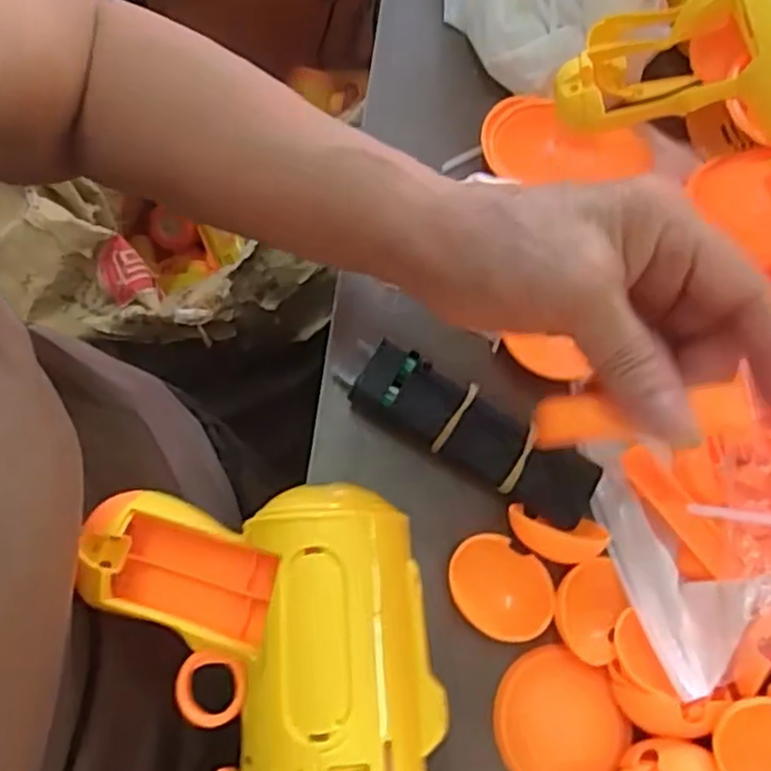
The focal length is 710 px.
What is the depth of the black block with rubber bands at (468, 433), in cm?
30.9
